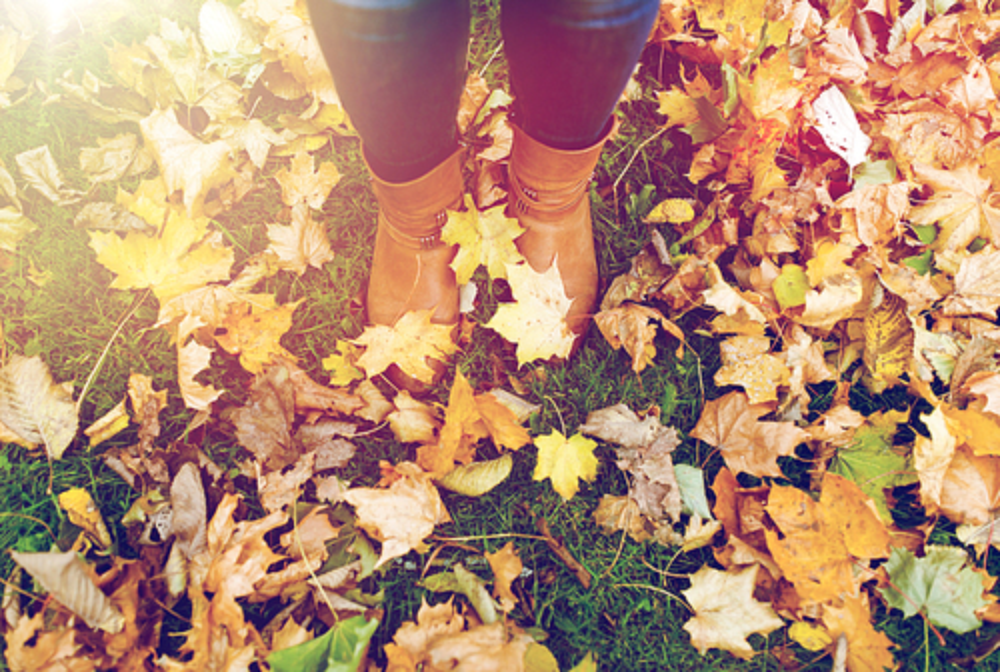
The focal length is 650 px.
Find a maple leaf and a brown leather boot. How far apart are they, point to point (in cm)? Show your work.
Maple leaf: pixel (165, 257), depth: about 66.2 cm
Brown leather boot: pixel (559, 215), depth: about 65.9 cm
Gap across the image: about 40.3 cm
Depth gap = 66.2 - 65.9 = 0.3 cm
Distance = sqrt(gap across the image^2 + depth gap^2) = sqrt(40.3^2 + 0.3^2) = 40.3 cm
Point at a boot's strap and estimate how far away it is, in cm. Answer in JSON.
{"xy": [547, 197], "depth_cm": 63.4}
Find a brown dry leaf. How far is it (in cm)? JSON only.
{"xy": [643, 459], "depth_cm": 64.8}
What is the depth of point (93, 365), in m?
0.679
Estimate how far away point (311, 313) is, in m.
0.712
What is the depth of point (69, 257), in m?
0.715
